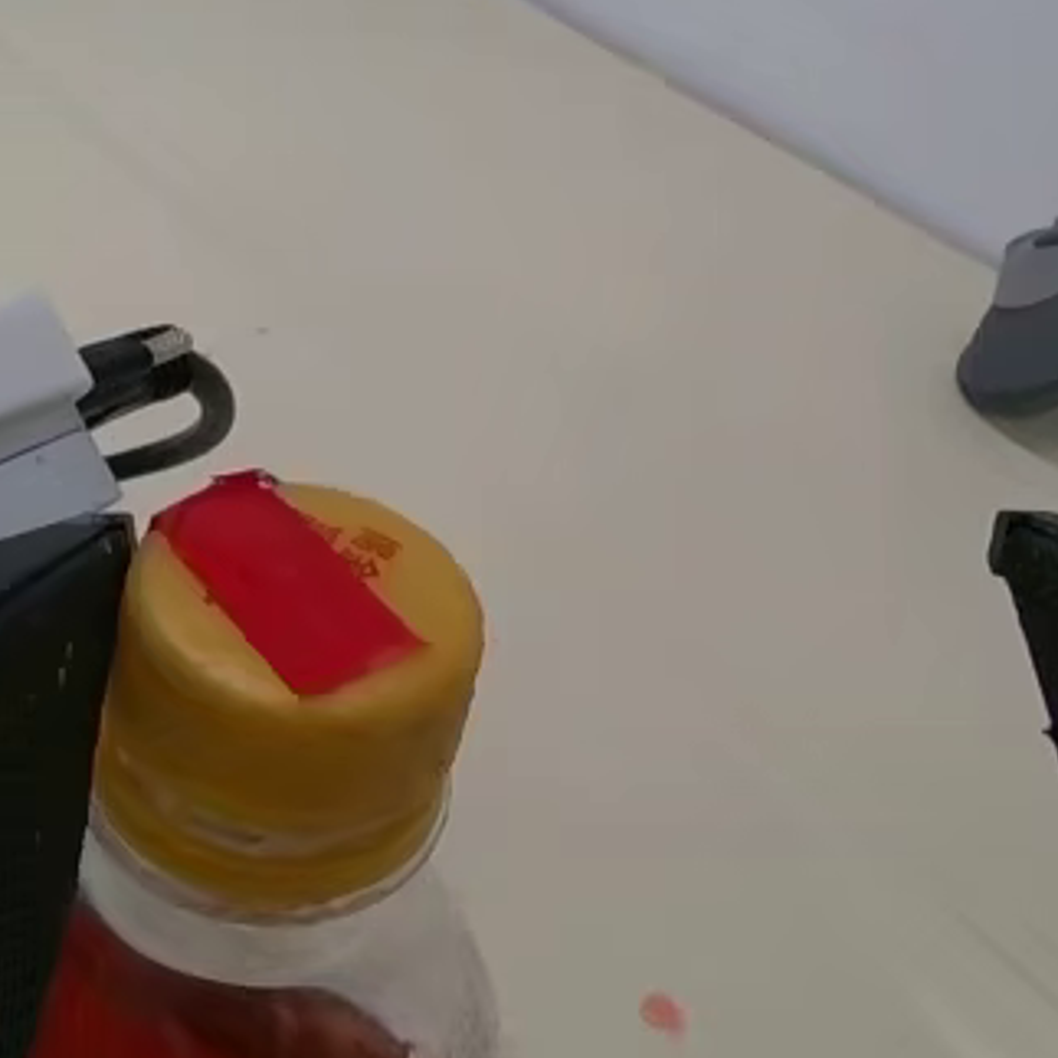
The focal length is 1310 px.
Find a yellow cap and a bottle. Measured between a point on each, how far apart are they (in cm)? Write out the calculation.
Yellow cap: pixel (276, 794), depth ≈ 9.2 cm
Bottle: pixel (270, 1030), depth ≈ 10.8 cm
Difference in the image plane ≈ 2.4 cm
Depth difference = 10.8 - 9.2 = 1.6 cm
Straight-line distance = √(difference in the image plane² + depth difference²) = √(2.4² + 1.6²) = 2.9 cm
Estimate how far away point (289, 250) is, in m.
0.50
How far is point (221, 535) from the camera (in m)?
0.10
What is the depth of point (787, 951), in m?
0.30
